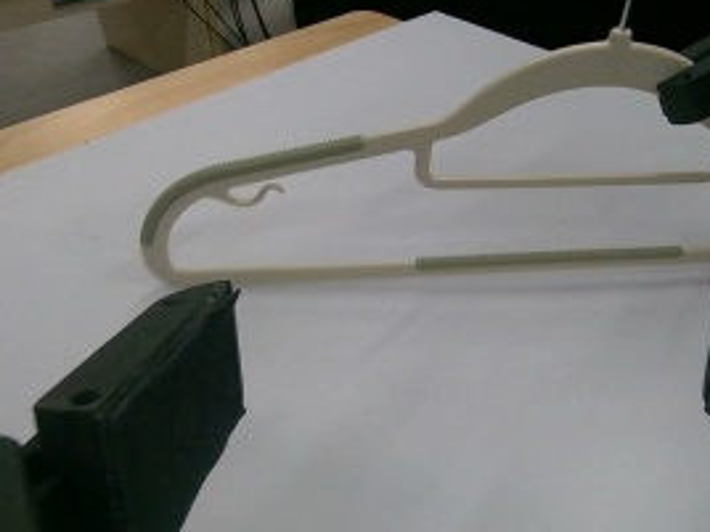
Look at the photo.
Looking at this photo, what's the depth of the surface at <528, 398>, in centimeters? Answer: Depth: 25 cm.
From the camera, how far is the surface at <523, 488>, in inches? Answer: 9 in, roughly.
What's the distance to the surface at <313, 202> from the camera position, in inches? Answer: Depth: 14 in.
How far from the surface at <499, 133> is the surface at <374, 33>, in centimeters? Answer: Roughly 26 cm in a straight line.
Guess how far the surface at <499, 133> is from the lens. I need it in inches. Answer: It's 17 in away.
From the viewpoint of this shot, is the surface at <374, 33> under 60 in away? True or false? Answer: true
